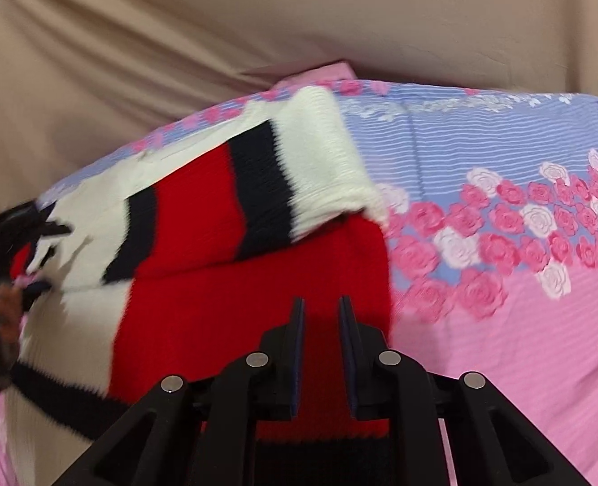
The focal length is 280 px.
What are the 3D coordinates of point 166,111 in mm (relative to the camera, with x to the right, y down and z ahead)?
(-244, -234, 425)

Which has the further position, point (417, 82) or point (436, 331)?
point (417, 82)

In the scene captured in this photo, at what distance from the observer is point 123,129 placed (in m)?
0.436

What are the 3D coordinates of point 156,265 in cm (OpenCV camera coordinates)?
(-12.3, 2.0, 21.8)

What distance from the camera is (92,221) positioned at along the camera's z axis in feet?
0.945

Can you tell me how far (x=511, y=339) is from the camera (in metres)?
0.128

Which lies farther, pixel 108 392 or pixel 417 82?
pixel 417 82

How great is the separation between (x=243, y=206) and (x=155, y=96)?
0.346 meters

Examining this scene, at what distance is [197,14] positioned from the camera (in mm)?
267

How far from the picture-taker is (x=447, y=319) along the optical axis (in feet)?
0.494

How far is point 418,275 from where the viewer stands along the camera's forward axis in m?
0.175

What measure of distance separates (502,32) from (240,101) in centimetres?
41.8

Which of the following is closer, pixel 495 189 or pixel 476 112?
pixel 495 189

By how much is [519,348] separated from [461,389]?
11.1cm

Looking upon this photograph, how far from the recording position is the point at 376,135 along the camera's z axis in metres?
0.272

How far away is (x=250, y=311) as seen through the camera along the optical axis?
6.94 inches

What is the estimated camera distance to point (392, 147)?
0.258 m

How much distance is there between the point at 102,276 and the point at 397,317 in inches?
10.75

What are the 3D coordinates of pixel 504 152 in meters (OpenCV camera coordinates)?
(0.208, -0.091, 0.217)

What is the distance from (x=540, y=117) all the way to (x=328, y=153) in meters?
0.285

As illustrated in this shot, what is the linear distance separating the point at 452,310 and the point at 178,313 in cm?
18.8

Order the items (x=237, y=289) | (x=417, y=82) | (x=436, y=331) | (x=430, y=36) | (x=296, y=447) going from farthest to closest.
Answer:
(x=417, y=82) > (x=430, y=36) > (x=237, y=289) > (x=436, y=331) > (x=296, y=447)

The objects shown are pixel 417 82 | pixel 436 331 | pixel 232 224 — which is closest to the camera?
pixel 436 331
